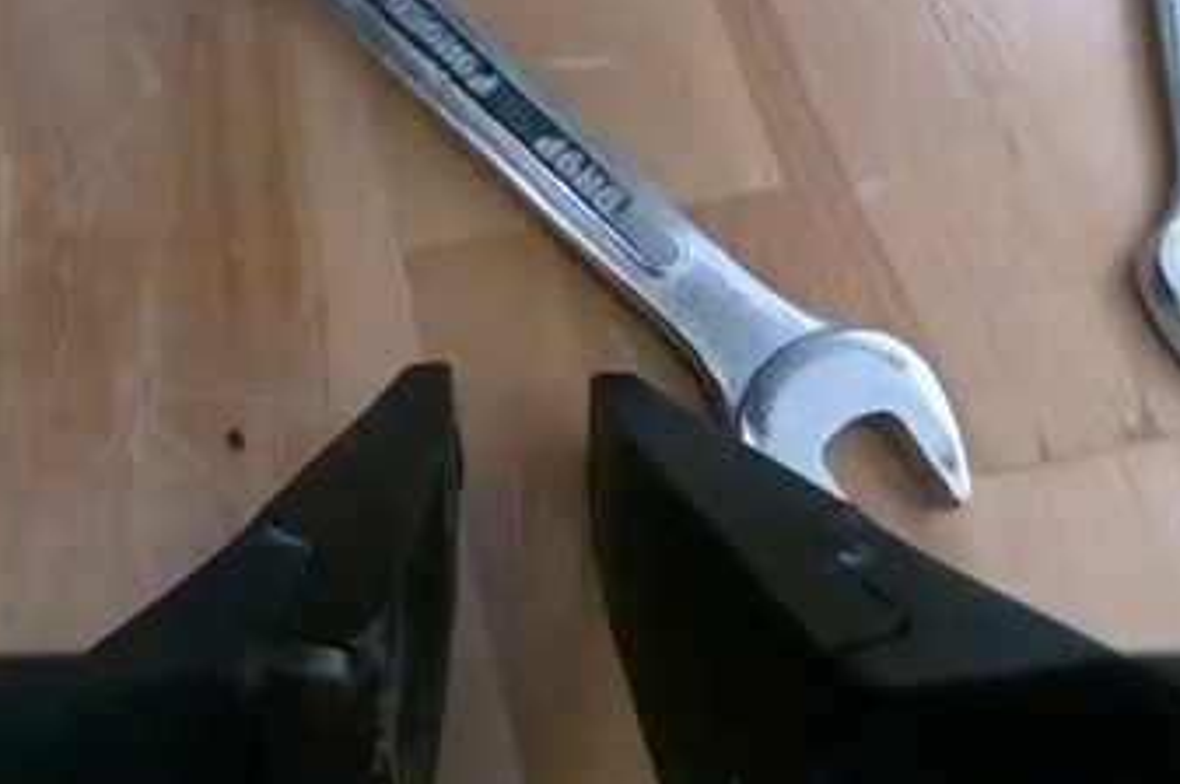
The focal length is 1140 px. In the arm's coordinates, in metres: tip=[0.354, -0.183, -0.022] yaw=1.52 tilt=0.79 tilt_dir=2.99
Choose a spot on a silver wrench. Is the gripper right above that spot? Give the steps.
Silver wrench: pixel (537, 159)
Going straight down, the gripper lands at: (527, 430)
Offset right in the picture ≈ 0.001 m
Offset up in the picture ≈ 0.026 m
Picture right, in the arm's axes = (cos(yaw), sin(yaw)) = (cos(1.52), sin(1.52)) = (0.051, 0.999)
Picture up, in the arm's axes = (-sin(yaw), cos(yaw)) = (-0.999, 0.051)
Move = offset right × picture right + offset up × picture up = 0.001 × (0.051, 0.999) + 0.026 × (-0.999, 0.051) = (-0.026, 0.002) m
New position = tip + move = (0.354, -0.183) + (-0.026, 0.002) = (0.328, -0.181) m
Length of the move = √((-0.026)² + 0.002²) = 0.026 m
Lined up (within 0.02 m)? 0.026 ≥ 0.02, so no
